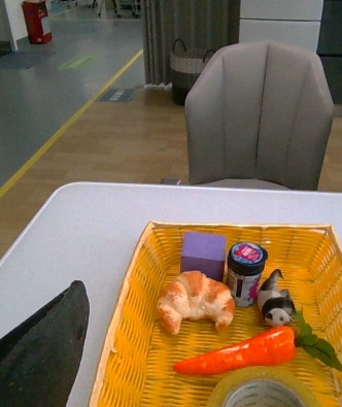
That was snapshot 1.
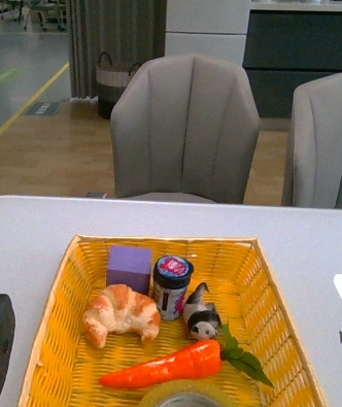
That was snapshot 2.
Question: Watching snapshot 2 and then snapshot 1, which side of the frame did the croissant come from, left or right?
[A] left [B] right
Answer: A

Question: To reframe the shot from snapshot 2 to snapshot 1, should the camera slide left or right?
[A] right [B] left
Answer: B

